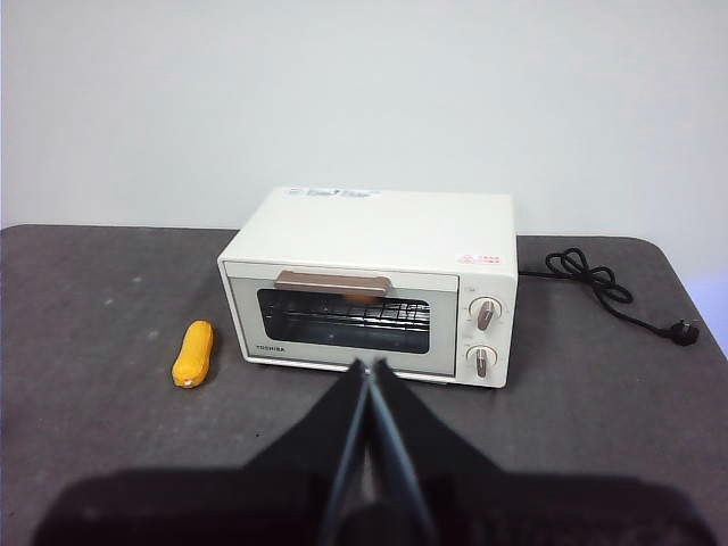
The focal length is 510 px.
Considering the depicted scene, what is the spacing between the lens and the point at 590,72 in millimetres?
848

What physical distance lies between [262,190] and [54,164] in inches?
17.19

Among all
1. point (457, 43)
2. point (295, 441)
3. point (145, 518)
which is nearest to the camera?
point (145, 518)

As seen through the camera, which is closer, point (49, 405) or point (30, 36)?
point (49, 405)

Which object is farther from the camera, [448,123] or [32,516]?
[448,123]

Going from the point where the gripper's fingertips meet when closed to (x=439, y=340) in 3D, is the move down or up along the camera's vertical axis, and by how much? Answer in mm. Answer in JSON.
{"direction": "down", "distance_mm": 56}

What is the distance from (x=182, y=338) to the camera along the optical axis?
800mm

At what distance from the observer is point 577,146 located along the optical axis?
0.917 meters

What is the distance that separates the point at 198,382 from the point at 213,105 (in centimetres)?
53.0

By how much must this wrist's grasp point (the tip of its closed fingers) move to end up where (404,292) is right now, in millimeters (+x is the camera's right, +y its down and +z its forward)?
(36, -4, 478)

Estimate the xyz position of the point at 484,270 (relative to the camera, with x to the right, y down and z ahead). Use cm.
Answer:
(12.3, -0.1, 56.9)

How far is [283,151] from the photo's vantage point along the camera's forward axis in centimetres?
99.1

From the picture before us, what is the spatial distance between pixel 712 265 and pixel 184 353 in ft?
3.235

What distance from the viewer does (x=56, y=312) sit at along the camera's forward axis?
86.7 centimetres

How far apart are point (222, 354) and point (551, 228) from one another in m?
0.662

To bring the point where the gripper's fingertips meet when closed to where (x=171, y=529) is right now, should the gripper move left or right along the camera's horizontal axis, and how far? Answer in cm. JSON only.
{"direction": "left", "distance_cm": 2.2}

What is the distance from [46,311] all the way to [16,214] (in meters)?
0.409

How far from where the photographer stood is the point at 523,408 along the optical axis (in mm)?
663

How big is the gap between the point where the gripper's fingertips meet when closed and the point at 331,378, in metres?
0.610

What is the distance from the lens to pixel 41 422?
26.44 inches

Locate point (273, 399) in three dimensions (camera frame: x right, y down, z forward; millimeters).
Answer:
(-134, 173, 690)

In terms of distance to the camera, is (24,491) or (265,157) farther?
(265,157)

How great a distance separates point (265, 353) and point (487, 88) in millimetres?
576

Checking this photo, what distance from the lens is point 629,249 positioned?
3.182 feet

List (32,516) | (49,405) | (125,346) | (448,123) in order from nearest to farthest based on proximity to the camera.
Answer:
(32,516)
(49,405)
(125,346)
(448,123)

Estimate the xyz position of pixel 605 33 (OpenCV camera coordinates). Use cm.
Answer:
(36.8, -37.7, 81.5)

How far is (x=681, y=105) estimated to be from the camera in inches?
33.85
